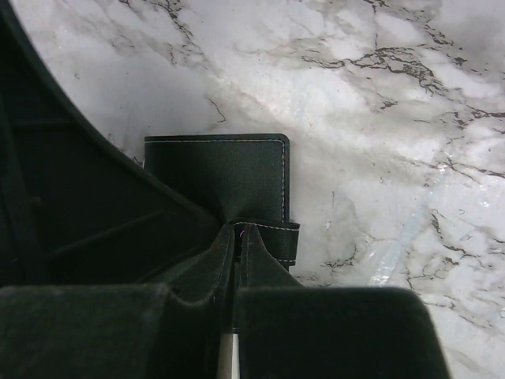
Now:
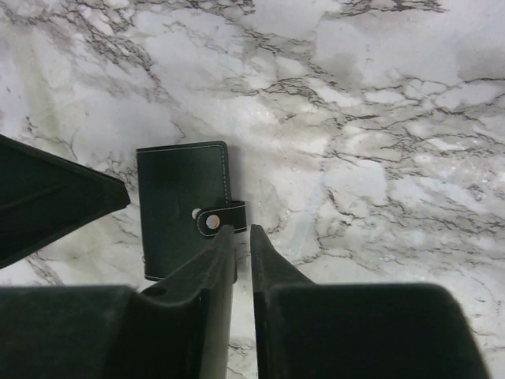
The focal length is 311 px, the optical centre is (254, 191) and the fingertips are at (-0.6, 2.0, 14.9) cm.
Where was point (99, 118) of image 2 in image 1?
[95, 82]
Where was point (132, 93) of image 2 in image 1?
[147, 50]
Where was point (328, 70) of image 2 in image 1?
[456, 40]
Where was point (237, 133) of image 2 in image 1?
[306, 121]
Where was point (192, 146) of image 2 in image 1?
[236, 138]
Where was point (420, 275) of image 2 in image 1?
out of view
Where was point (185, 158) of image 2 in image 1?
[223, 155]
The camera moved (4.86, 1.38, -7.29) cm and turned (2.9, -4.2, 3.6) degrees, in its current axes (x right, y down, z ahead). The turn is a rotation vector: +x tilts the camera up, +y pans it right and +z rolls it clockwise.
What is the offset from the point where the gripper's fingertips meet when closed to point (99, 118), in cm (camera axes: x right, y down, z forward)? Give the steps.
Match in image 1: (95, 82)
Lens distortion: small
Corrected for the turn = (95, 82) rotated by (-2.9, 4.2, -3.6) degrees = (119, 112)
Disparity in x = 119 - 99 = 20 px
Pixels from centre = 119 - 254 = -135 px
Depth = (focal length * move right - pixels from centre * move ahead) / disparity = (311 * 4.86 - (-135) * (-7.29)) / 20 = (1511.46 - 984.15) / 20 = 527.31 / 20 = 26.4 cm
Right of the camera = (x - centre x) * depth / focal length = (99 - 254) * 26.4 / 311 = -13.2 cm
Down from the camera = (y - centre y) * depth / focal length = (118 - 191) * 26.4 / 311 = -6.2 cm
From the fingertips = (right, down, depth) - fingertips = (-13.2, -6.2, 26.4) - (-0.6, 2.0, 14.9) = (-12.6, -8.2, 11.5) cm
If I closed now, would that point be between the fingertips? no
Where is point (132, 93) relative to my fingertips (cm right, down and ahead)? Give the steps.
Match in image 1: (147, 50)
Lens distortion: small
Corrected for the turn = (147, 50) rotated by (-2.9, 4.2, -3.6) degrees = (166, 77)
Disparity in x = 166 - 132 = 34 px
Pixels from centre = 166 - 254 = -88 px
Depth = (focal length * move right - pixels from centre * move ahead) / disparity = (311 * 4.86 - (-88) * (-7.29)) / 34 = (1511.46 - 641.52) / 34 = 869.94 / 34 = 25.6 cm
Right of the camera = (x - centre x) * depth / focal length = (132 - 254) * 25.6 / 311 = -10.0 cm
Down from the camera = (y - centre y) * depth / focal length = (93 - 191) * 25.6 / 311 = -8.1 cm
From the fingertips = (right, down, depth) - fingertips = (-10.0, -8.1, 25.6) - (-0.6, 2.0, 14.9) = (-9.4, -10.1, 10.7) cm
If I closed now, would that point be between the fingertips? no
